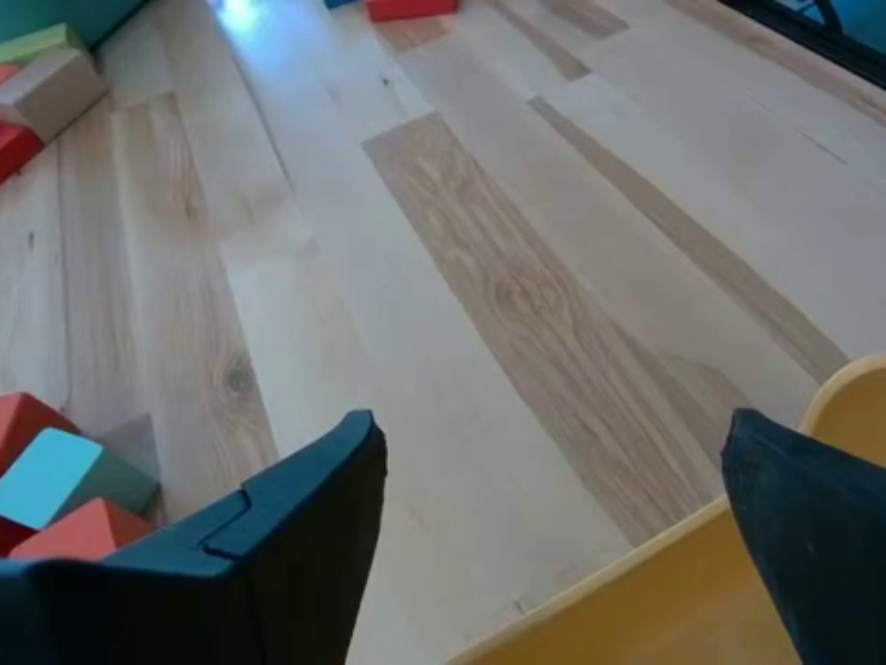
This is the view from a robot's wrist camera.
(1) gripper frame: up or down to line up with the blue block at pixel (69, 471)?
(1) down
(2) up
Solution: 1
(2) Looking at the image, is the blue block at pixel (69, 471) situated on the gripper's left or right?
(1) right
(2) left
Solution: 2
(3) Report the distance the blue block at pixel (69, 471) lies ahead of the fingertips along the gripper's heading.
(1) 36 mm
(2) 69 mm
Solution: 2
